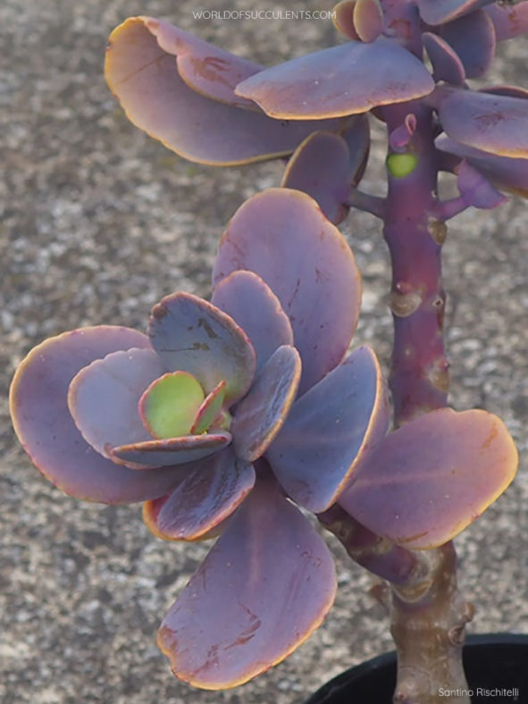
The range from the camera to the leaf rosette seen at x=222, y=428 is 61.5 centimetres.
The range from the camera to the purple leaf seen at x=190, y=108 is 68.8 centimetres.
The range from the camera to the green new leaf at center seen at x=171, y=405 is 60.4 centimetres.
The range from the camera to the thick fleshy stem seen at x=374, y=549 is 66.2 centimetres.
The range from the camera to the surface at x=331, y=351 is 62.7 centimetres.
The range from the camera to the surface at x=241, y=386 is 61.3 centimetres.
